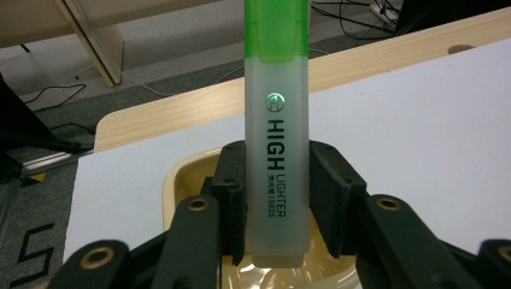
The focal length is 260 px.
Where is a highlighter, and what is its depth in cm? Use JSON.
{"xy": [275, 17], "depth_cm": 8.9}
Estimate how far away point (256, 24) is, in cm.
9.0
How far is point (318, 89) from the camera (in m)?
0.37
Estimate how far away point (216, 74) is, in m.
1.53
